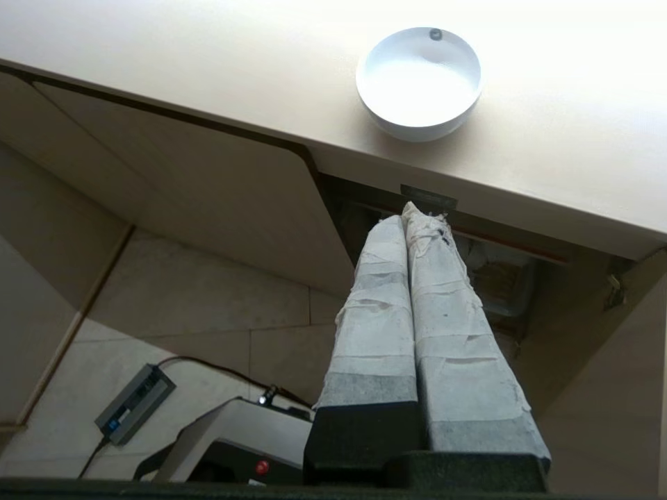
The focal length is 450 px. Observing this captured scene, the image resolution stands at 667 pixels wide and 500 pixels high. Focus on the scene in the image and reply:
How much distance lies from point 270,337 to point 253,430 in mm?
364

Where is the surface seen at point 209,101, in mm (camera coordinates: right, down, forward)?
(-133, -160, 499)

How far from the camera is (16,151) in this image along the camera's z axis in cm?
116.0

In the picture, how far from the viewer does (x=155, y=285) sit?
151.7cm

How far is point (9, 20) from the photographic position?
1.939ft

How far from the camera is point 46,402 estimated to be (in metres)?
1.450

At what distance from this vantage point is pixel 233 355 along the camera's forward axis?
4.558 ft

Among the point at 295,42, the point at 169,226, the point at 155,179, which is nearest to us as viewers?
the point at 295,42

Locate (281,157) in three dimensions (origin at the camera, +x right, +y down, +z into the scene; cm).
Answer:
(-5.9, -10.7, 53.2)

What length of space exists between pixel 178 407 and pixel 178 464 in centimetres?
32.8

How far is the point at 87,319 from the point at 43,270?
0.815ft

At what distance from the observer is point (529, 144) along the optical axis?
0.422 m

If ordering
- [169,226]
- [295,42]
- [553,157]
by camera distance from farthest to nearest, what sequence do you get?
[169,226] > [295,42] > [553,157]

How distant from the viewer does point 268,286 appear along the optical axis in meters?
1.436

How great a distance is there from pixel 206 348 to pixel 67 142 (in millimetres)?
753

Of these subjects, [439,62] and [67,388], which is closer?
[439,62]

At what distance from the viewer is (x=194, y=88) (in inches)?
20.02

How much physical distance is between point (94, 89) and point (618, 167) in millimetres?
575

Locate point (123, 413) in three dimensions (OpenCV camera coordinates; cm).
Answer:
(-60.1, 47.2, 133.7)

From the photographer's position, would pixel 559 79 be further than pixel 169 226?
No

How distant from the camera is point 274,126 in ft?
1.561

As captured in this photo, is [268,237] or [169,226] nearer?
[268,237]

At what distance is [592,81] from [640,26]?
8.9 cm
